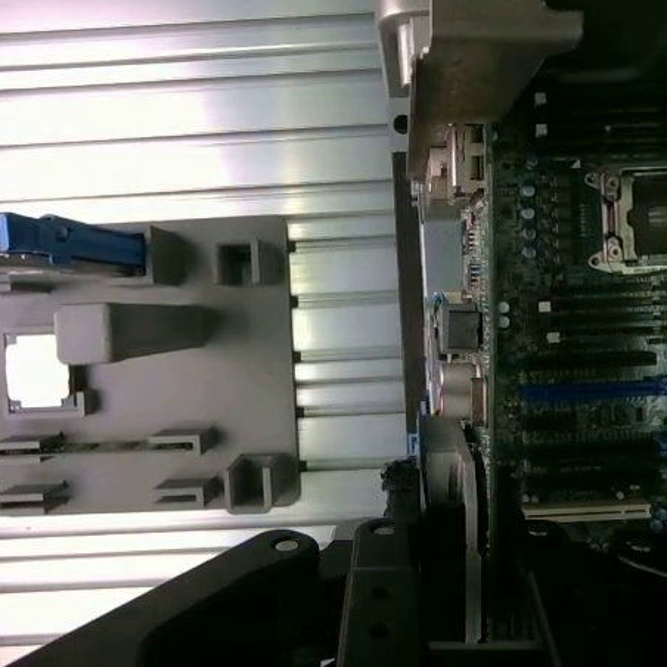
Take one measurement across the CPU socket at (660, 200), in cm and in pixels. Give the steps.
Real size ≈ 7.3 cm
Edge pixels: (659, 162), (663, 270)
Size in pixels = √((663 - 659)² + (270 - 162)²) = 108 px
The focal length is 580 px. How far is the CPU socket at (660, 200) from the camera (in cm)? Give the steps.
Depth = focal length · real size / size in pixels = 580 · 7.3 / 108 = 39.2 cm
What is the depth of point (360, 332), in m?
0.415
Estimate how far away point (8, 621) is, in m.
0.429
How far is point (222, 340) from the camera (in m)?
0.413
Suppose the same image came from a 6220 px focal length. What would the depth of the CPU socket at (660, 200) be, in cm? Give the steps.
Depth = focal length · real size / size in pixels = 6220 · 7.3 / 108 = 420.4 cm
